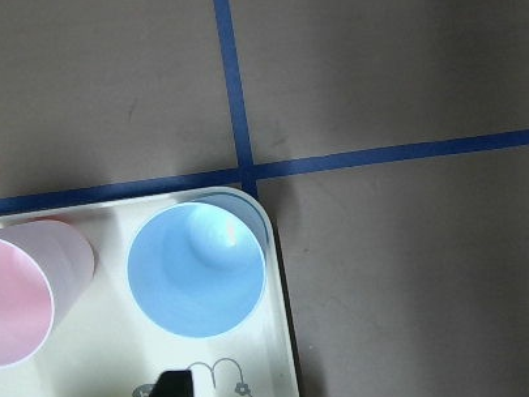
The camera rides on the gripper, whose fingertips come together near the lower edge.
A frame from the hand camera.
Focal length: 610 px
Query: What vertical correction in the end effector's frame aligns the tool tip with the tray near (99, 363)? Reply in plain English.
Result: The gripper should go 10.9 centimetres down.
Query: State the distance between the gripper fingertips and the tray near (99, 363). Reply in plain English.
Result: It's 32.7 centimetres.
